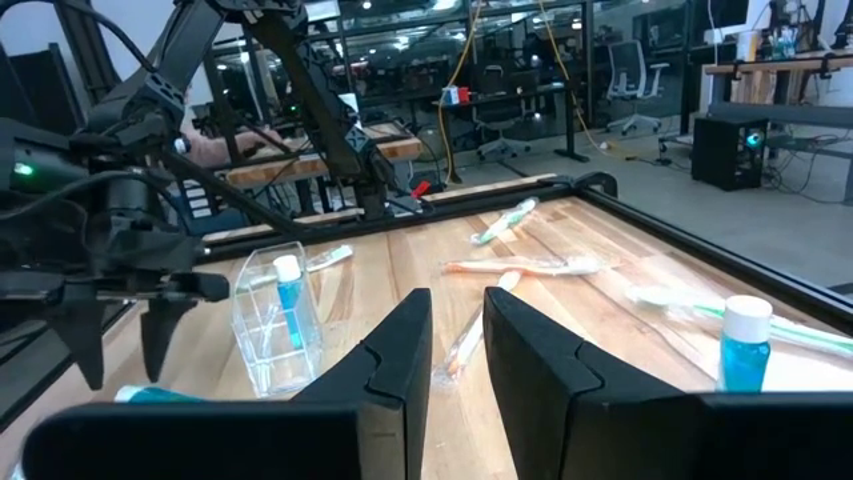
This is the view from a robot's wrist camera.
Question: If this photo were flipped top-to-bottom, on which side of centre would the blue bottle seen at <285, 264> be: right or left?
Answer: left

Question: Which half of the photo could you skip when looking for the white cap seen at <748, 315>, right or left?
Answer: left

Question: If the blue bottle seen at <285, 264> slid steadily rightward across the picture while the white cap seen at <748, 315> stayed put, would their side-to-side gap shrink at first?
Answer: yes

